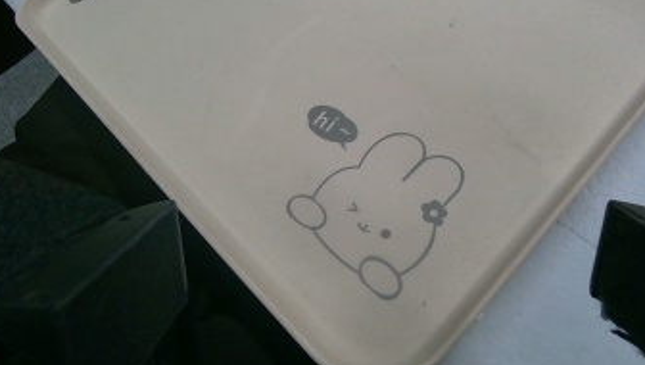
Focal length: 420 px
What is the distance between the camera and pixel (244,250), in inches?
About 7.7 inches.

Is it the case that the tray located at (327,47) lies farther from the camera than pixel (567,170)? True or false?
true

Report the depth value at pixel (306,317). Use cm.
Looks like 17.4 centimetres.

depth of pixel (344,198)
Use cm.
Estimated at 19.9 centimetres.

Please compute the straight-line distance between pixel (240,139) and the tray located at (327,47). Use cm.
About 7.7 centimetres, straight-line.

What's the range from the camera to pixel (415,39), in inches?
9.4 inches or so.

